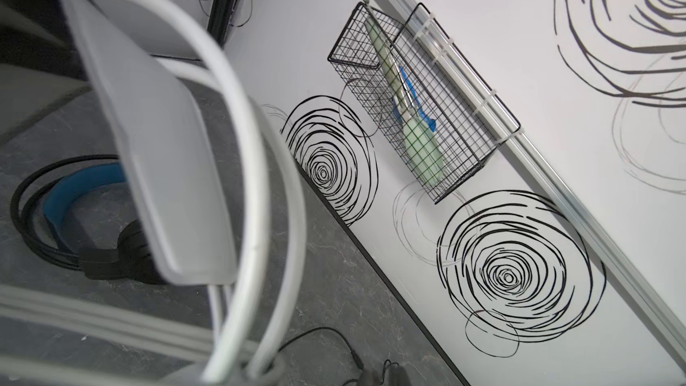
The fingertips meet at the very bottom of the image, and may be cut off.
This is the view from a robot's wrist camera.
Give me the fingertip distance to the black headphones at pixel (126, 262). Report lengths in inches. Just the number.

15.6

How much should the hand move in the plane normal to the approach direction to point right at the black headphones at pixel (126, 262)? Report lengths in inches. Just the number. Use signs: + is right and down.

-12.2, 4.0

